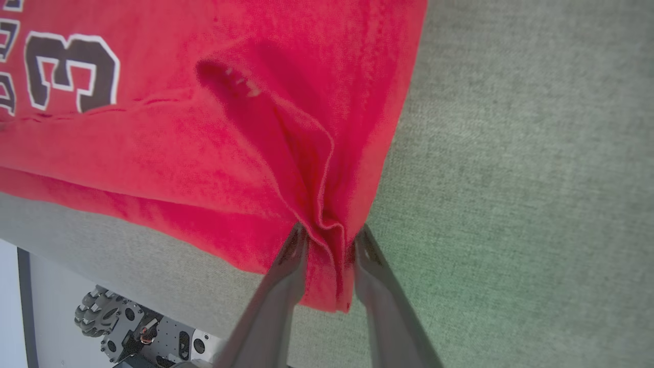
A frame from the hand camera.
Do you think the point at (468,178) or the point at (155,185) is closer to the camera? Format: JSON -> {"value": "point at (468,178)"}
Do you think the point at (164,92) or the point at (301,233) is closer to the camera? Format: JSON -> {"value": "point at (301,233)"}
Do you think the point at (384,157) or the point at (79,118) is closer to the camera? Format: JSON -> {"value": "point at (384,157)"}
